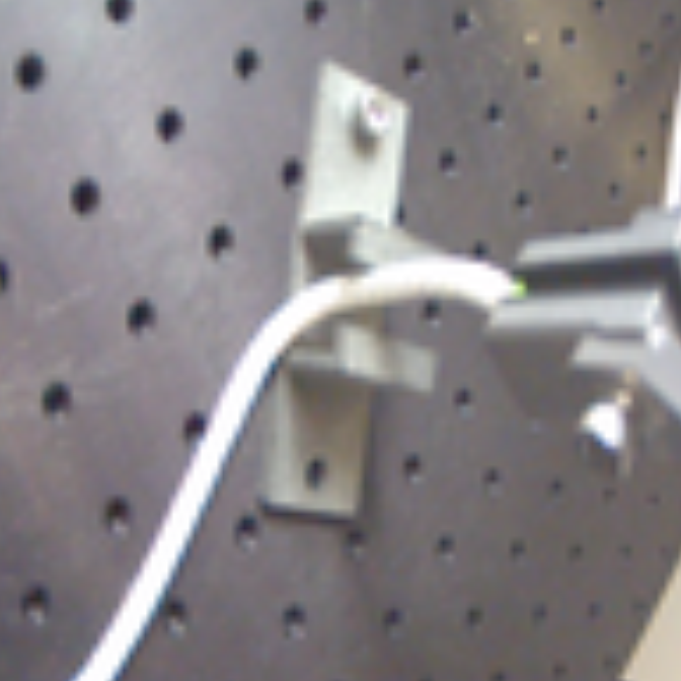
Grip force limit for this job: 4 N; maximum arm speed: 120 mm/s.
Q: Depth estimate for the surface at column 599, row 95, please.
A: 27.2cm.
Q: Depth of the fixture located at column 351, row 258 from the viewer?
A: 17.4cm.
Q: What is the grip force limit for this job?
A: The grip force limit is 4 N.
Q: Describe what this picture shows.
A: A white cable curves past a light grey bracket mounted on a dark perforated board, with its end at a grey gripper on the right.
Q: Find the depth of the surface at column 67, row 500.
A: 16.1cm.
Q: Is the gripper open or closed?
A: The gripper looks closed on the end of the white cable.
